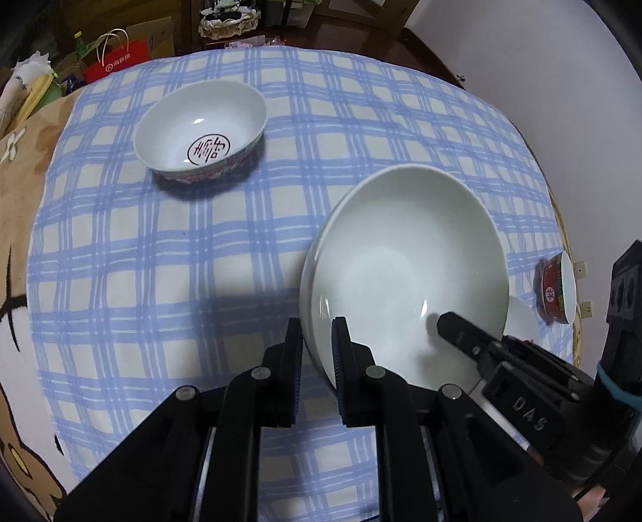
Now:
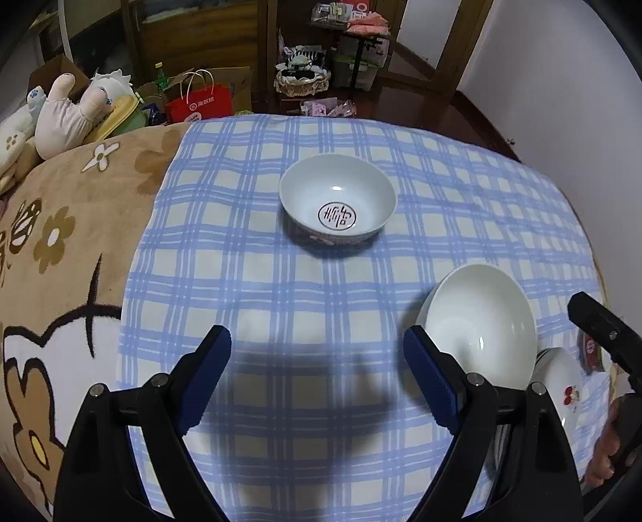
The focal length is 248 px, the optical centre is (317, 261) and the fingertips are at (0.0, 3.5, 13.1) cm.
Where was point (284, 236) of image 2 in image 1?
[152, 184]
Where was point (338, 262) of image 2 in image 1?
[207, 201]
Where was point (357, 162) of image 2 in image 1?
[230, 85]
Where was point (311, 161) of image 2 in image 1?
[175, 96]
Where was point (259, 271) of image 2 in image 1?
[125, 227]
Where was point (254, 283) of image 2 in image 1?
[121, 241]
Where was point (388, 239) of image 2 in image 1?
[269, 166]
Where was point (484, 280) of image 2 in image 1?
[399, 197]
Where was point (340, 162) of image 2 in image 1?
[209, 89]
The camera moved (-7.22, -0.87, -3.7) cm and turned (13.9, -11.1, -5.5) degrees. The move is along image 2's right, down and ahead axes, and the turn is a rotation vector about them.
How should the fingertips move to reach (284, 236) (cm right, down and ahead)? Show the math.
Match in image 1: (152, 184)
Lens distortion: too large to triangulate
Estimated depth ≈ 25.1 cm
Right of the camera = (x - centre x) * depth / focal length = (284 - 317) * 25.1 / 248 = -3.3 cm
Down from the camera = (y - centre y) * depth / focal length = (236 - 261) * 25.1 / 248 = -2.5 cm
Offset = (right, down, depth) - fingertips = (-3.3, -2.5, 25.1) - (0.0, 3.5, 13.1) = (-3.3, -6.0, 12.0) cm
Between the fingers? no
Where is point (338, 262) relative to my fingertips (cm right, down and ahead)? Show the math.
Match in image 1: (207, 201)
Lens distortion: too large to triangulate
Estimated depth ≈ 24.4 cm
Right of the camera = (x - centre x) * depth / focal length = (338 - 317) * 24.4 / 248 = 2.1 cm
Down from the camera = (y - centre y) * depth / focal length = (262 - 261) * 24.4 / 248 = 0.1 cm
Offset = (right, down, depth) - fingertips = (2.1, 0.1, 24.4) - (0.0, 3.5, 13.1) = (2.1, -3.4, 11.3) cm
Between the fingers? no
